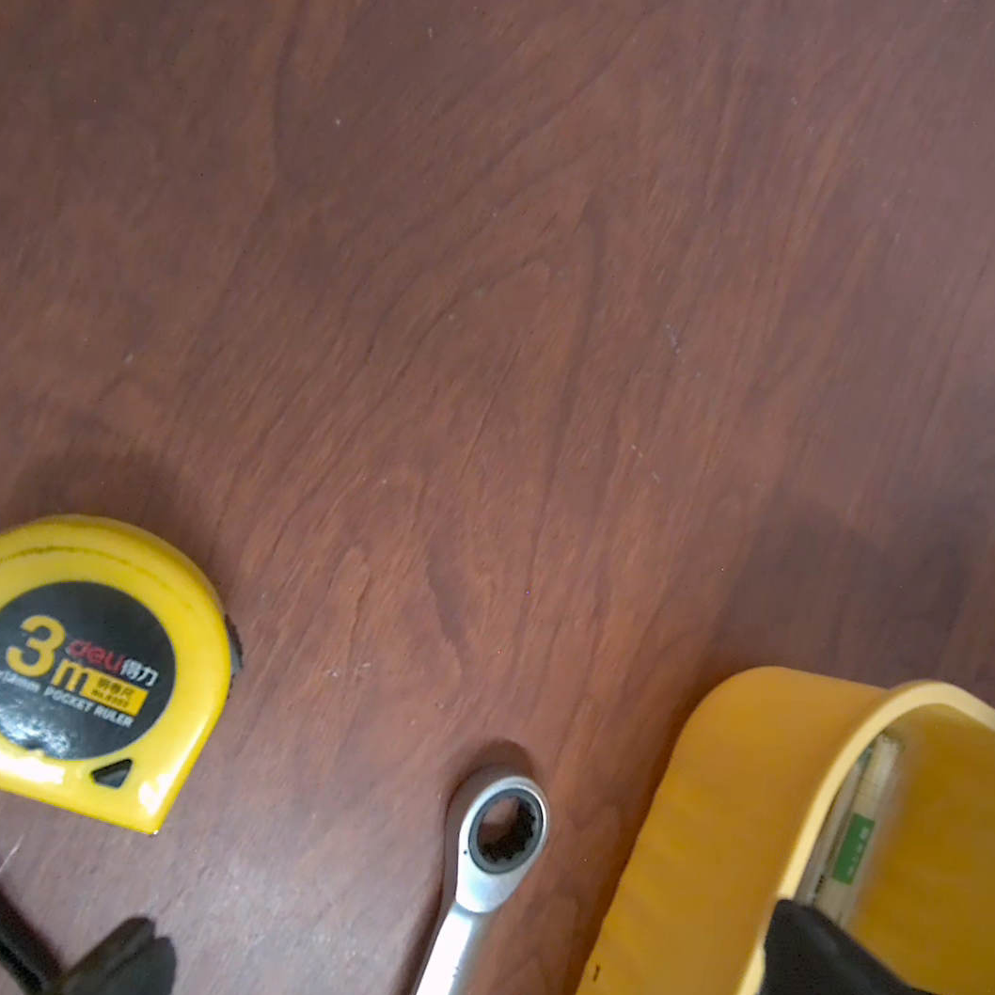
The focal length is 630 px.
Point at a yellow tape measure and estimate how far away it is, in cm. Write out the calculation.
Location: (67, 652)
Opposite edges: (15, 792), (113, 521)
Size in the image = sqrt((113 - 15)**2 + (792 - 521)**2) = 288 px
Real size ~ 5.4 cm
Distance = focal length * real size / size in the image = 630 * 5.4 / 288 = 11.8 cm
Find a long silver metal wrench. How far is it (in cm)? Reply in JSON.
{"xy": [499, 804], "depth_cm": 20.2}
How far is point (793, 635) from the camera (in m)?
0.252
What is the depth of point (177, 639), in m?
0.132
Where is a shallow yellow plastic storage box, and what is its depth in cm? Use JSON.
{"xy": [775, 737], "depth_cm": 19.6}
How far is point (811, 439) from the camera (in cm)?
24.3
